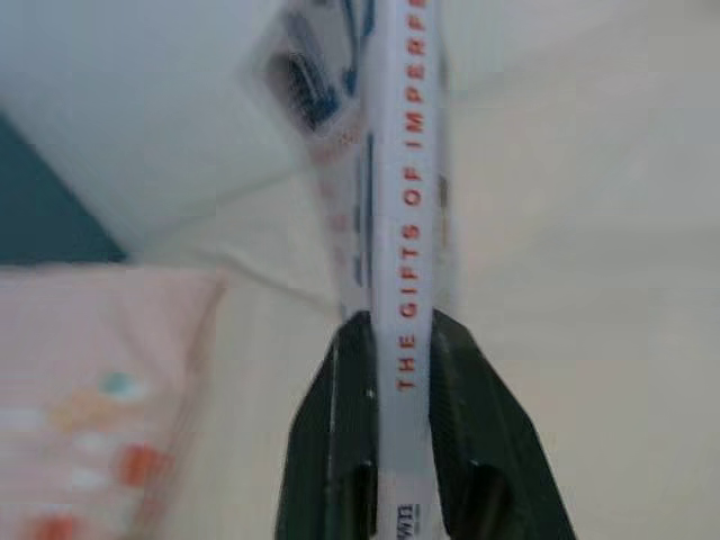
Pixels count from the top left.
Would you say pixel (431, 125) sits under 180 millimetres away from the camera?
Options: Yes | No
Answer: Yes
what depth is pixel (413, 156) at
Options: 55 millimetres | 85 millimetres
Answer: 85 millimetres
Looking from the camera, how much further away is pixel (32, 500) than pixel (549, 511)?
Options: 262 millimetres | 170 millimetres
Answer: 262 millimetres
Could you work out the distance between pixel (549, 511) and pixel (431, 125)?
Options: 190 millimetres | 65 millimetres | 111 millimetres
Answer: 65 millimetres
distance from camera to pixel (443, 473)?
Options: 35 millimetres | 349 millimetres | 163 millimetres | 76 millimetres
Answer: 76 millimetres
Do you think pixel (136, 370) or pixel (123, 470) is closer to the camera?
Options: pixel (123, 470) | pixel (136, 370)
Answer: pixel (123, 470)
